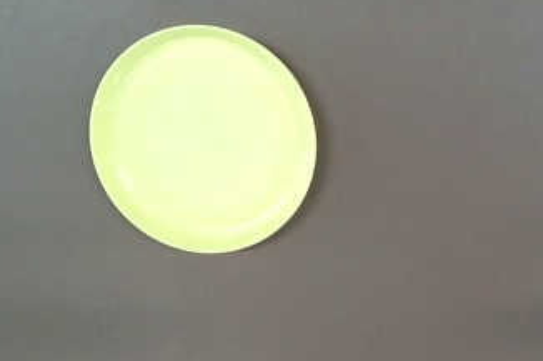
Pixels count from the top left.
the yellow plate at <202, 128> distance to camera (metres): 0.538
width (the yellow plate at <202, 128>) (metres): 0.186
